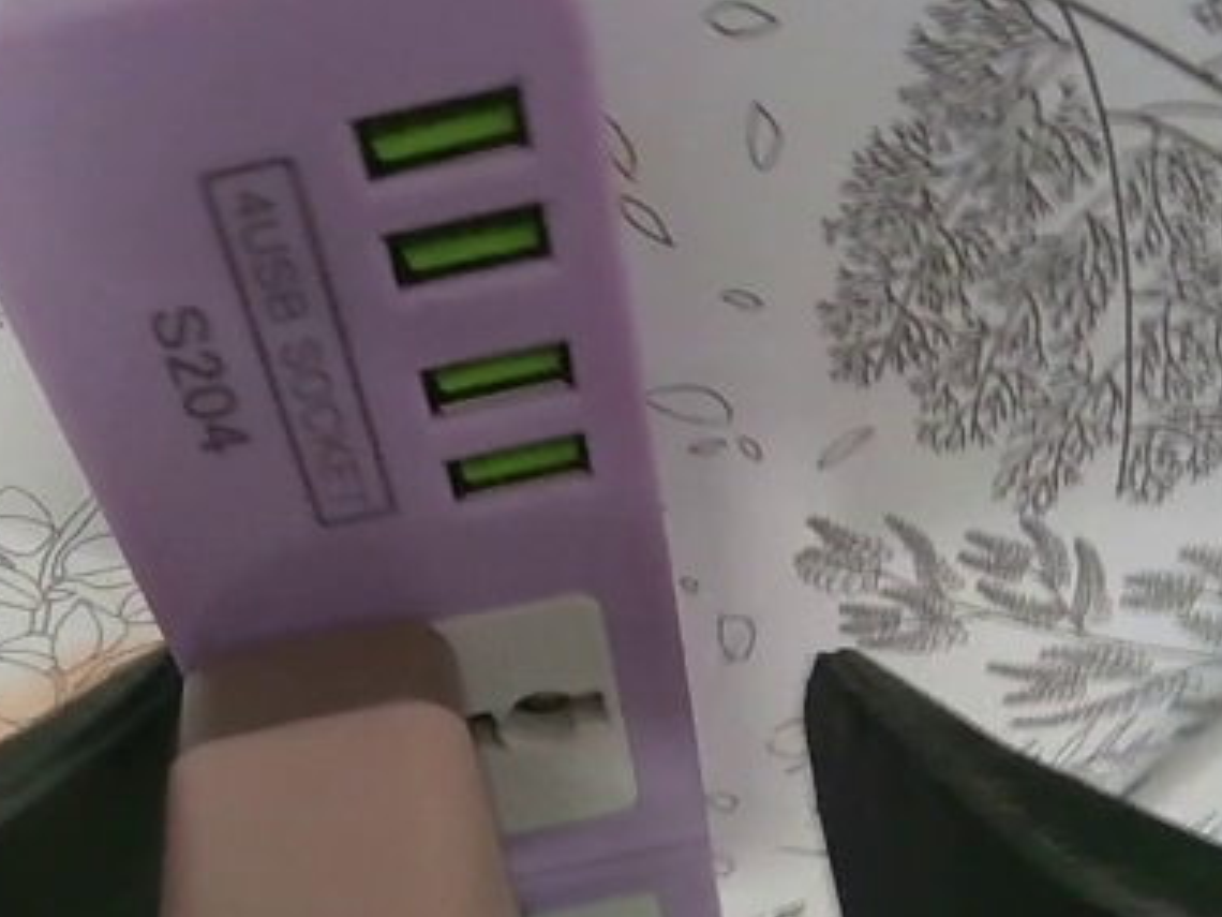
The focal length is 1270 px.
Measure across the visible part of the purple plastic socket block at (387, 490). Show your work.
Actual size ≈ 4.6 cm
Edges: (126, 549), (644, 434)
Size in the image = sqrt((644 - 126)^2 + (549 - 434)^2) = 531 px
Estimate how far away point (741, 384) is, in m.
0.145
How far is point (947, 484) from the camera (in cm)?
15.8
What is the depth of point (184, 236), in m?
0.094
